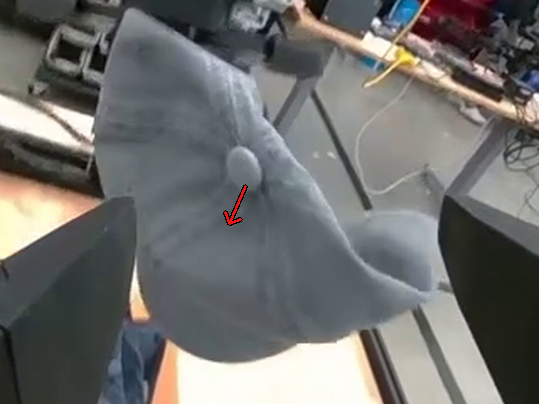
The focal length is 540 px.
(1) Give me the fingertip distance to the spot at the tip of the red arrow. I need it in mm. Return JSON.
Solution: {"answer_mm": 100}
